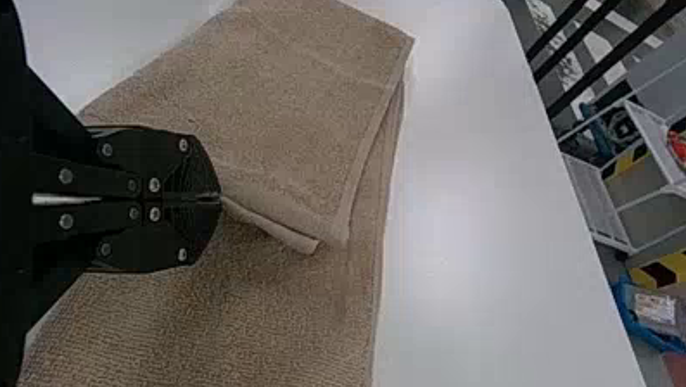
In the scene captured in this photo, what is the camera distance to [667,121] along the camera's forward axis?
1955 millimetres

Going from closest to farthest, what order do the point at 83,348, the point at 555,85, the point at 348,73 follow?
1. the point at 83,348
2. the point at 348,73
3. the point at 555,85

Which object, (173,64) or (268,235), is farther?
(173,64)

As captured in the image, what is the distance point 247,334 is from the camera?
207 mm

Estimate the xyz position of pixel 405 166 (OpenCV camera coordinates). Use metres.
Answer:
(0.056, -0.024, 0.336)

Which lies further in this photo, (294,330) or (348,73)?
(348,73)

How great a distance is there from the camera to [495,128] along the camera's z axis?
440mm

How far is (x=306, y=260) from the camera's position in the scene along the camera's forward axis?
236 mm

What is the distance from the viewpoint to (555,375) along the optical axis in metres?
0.276

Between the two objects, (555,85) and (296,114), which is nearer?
(296,114)

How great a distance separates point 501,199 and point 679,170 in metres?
1.713

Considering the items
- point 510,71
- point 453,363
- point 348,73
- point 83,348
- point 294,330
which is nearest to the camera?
point 83,348

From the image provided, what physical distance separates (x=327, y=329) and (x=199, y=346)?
0.070 metres

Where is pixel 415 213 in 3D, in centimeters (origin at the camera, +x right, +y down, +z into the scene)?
(6.0, 1.6, 31.0)

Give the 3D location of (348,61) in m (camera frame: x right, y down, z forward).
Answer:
(0.005, -0.126, 0.359)

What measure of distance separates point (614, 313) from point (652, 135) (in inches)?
69.12

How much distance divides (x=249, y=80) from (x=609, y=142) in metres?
2.566

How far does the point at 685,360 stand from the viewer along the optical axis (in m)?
1.682

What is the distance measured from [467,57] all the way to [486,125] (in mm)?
132

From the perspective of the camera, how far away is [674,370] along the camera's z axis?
5.306ft

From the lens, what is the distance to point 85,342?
17.7 centimetres

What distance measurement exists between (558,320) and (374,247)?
0.179 m

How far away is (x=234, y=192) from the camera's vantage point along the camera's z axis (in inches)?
8.84
